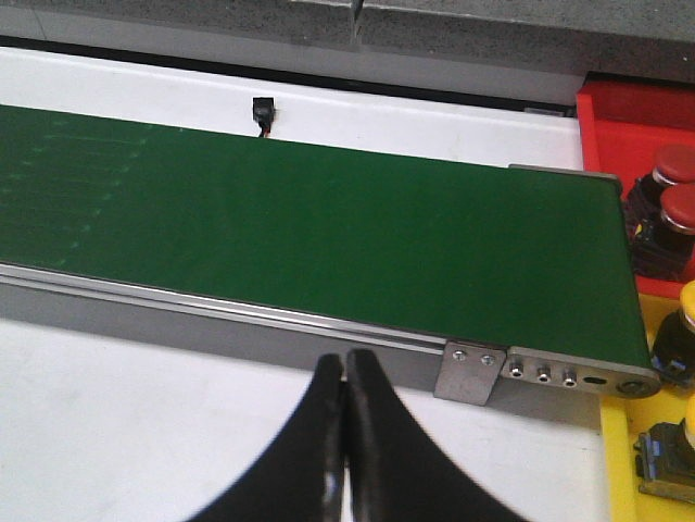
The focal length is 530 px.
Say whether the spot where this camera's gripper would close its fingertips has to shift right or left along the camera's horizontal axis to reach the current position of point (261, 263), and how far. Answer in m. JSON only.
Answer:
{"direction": "left", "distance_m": 0.055}

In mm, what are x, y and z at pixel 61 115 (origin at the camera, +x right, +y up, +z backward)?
(-223, 104, -425)

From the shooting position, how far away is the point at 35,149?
400mm

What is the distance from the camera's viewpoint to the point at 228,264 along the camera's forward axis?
33.0cm

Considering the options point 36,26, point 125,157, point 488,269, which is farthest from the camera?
point 36,26

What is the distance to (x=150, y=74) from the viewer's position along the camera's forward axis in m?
0.586

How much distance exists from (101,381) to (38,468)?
0.060 meters

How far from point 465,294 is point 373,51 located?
0.311 metres

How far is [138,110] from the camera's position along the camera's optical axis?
546 millimetres

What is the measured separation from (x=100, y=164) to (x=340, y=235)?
0.611ft

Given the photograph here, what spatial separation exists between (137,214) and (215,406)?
13.6cm

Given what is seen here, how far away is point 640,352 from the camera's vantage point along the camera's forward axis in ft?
0.955

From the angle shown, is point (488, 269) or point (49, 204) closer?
point (488, 269)

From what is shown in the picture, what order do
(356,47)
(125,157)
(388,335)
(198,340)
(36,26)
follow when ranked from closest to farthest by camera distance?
1. (388,335)
2. (198,340)
3. (125,157)
4. (356,47)
5. (36,26)

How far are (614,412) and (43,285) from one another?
13.80 inches

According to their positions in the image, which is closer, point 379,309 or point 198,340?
point 379,309

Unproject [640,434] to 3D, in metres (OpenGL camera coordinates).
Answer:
(0.172, -0.108, -0.314)

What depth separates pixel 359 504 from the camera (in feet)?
0.265

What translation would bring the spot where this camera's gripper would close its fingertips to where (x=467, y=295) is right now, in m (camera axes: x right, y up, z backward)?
(0.070, 0.004, -0.200)

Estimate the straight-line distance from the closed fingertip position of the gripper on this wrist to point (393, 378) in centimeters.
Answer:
23.8

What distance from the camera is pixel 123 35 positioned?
0.585m

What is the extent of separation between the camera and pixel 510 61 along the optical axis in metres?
0.496

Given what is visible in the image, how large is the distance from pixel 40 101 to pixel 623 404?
0.586 m

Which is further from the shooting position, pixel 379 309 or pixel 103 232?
pixel 103 232

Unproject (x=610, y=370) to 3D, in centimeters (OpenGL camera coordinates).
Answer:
(14.1, -6.4, -28.5)

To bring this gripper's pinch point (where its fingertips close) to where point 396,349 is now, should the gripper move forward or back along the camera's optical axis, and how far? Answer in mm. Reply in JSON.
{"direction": "forward", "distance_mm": 198}

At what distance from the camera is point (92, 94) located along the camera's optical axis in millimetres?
565
